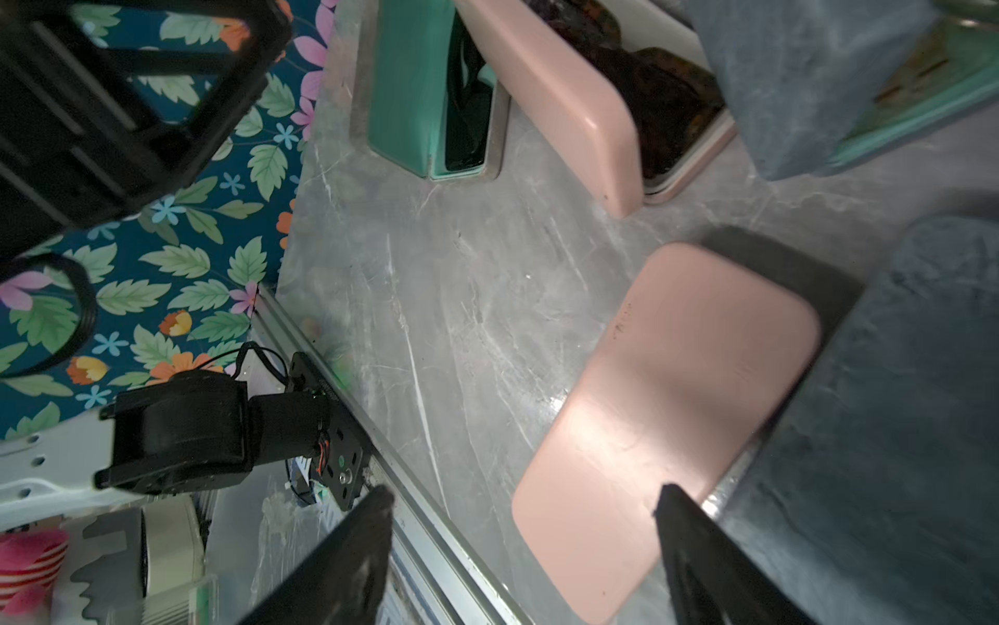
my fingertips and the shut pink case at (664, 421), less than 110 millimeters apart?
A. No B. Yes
B
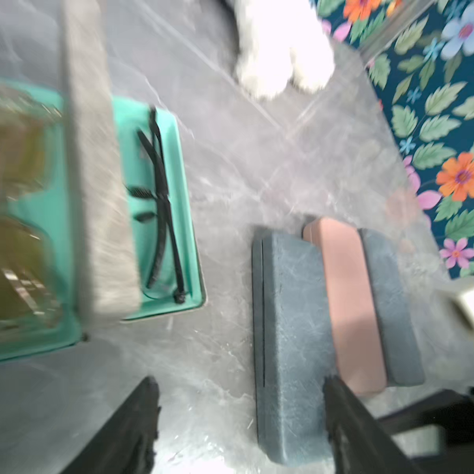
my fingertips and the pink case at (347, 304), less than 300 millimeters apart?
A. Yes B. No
A
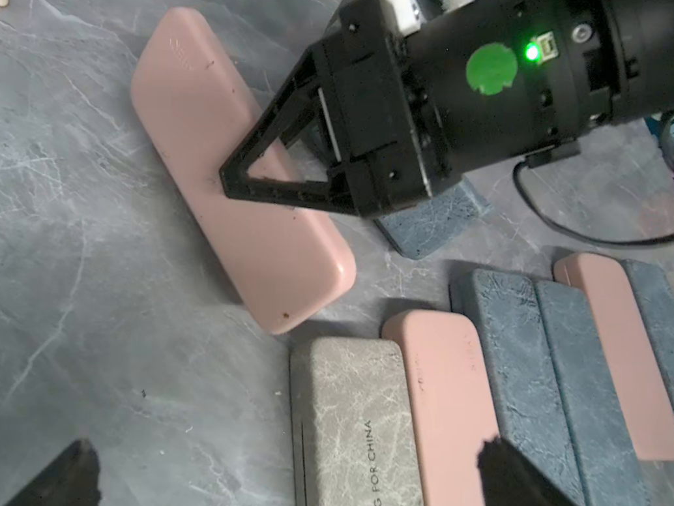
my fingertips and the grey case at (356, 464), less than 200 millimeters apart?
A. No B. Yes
B
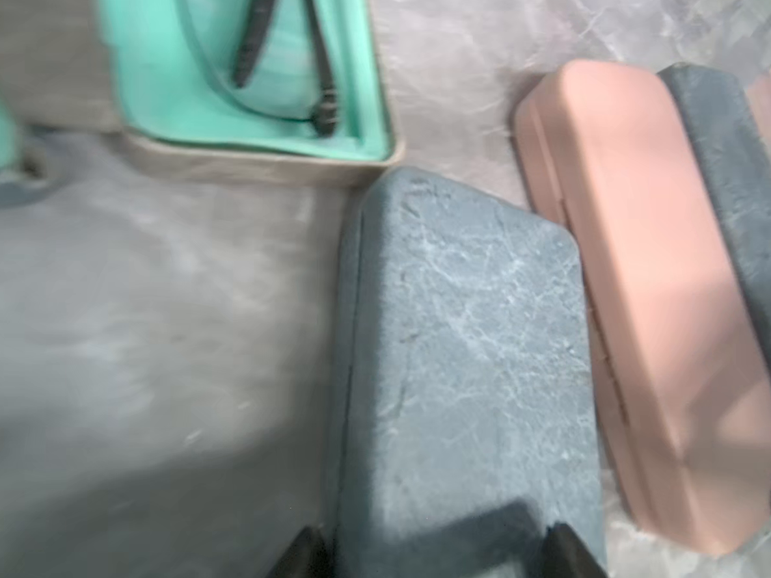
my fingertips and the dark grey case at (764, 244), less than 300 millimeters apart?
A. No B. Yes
B
